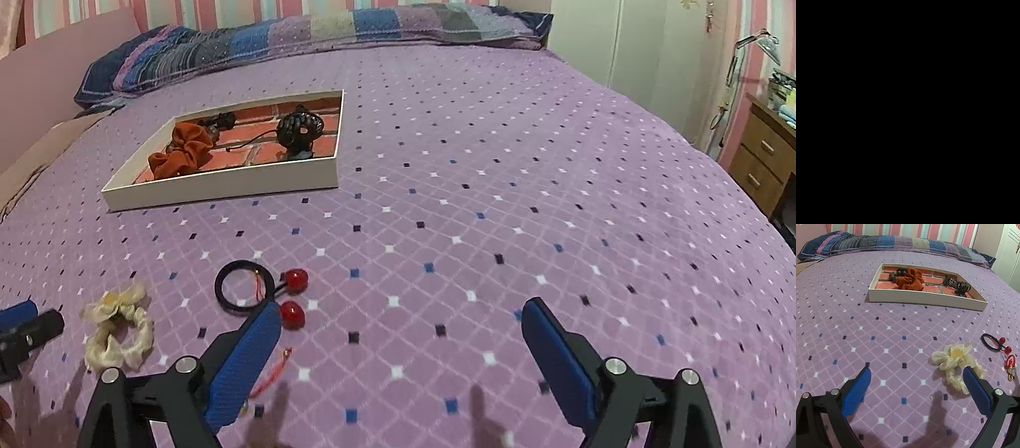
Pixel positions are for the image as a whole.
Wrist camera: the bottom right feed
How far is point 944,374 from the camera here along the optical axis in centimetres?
15.8

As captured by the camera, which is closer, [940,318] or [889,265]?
[940,318]

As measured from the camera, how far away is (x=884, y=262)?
1.698ft

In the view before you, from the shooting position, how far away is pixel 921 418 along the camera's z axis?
0.379ft

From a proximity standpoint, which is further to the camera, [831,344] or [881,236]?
[881,236]

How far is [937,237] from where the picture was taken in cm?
119.3

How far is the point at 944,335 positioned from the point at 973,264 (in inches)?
48.93

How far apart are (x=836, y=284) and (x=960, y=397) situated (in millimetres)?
450

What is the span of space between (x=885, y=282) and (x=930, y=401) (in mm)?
339

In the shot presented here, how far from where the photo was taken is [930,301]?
0.893 ft

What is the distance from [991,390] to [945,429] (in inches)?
3.37

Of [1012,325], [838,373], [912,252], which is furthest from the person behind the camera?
[912,252]

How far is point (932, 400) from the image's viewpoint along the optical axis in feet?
0.432

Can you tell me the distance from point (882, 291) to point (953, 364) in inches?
8.06

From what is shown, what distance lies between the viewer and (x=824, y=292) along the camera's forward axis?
287 mm

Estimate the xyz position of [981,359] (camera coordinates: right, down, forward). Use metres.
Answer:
(0.131, 0.042, 0.180)

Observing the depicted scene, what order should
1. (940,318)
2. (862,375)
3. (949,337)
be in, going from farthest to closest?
1. (940,318)
2. (949,337)
3. (862,375)

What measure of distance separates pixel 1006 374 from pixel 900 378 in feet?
0.641

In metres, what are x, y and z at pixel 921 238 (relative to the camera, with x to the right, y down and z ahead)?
(0.108, -0.947, 0.859)

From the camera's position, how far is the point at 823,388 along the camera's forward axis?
4.79 inches

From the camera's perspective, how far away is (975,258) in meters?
0.939

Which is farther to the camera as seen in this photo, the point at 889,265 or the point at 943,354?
the point at 889,265

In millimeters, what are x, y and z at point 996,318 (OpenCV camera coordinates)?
(274, -54, 288)
